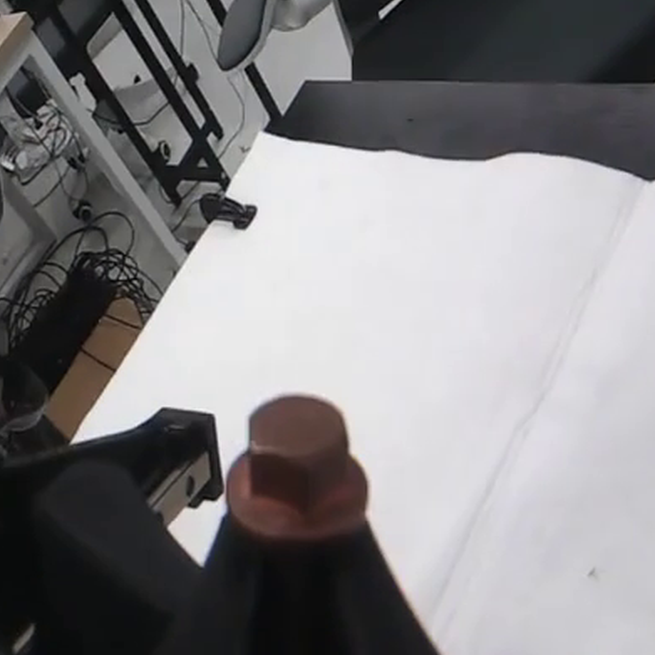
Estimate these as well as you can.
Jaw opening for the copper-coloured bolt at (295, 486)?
1.8 cm
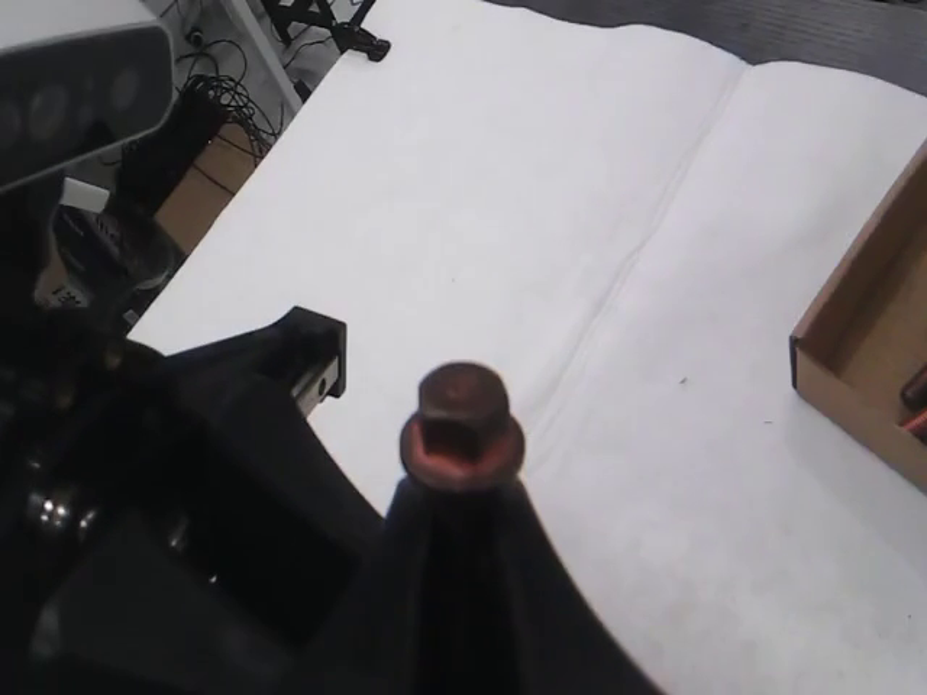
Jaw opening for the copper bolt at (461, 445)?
1.6 cm
